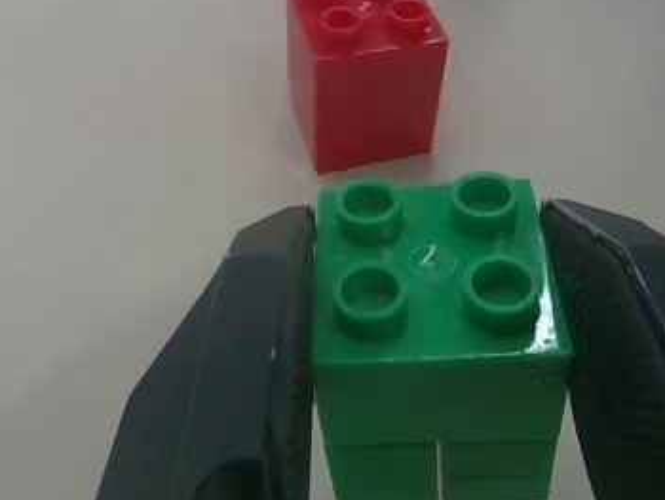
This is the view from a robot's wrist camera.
(1) Estimate the distance between the camera and the green cube at (436, 352). In cm, please.
Solution: 8.8
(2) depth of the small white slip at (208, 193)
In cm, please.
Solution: small white slip not visible
(3) is there a red cube here
Reply YES or NO.
Solution: YES
